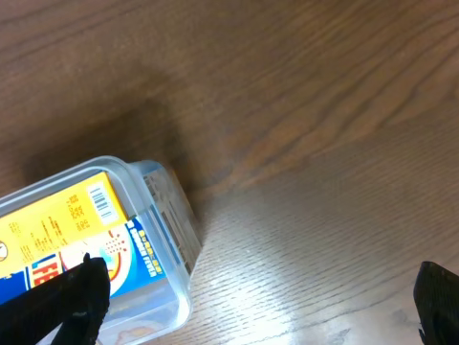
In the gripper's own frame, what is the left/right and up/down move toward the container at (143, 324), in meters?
0.089 left, 0.130 down
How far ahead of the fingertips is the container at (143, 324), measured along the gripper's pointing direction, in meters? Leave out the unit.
0.091
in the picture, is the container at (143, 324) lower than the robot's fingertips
yes
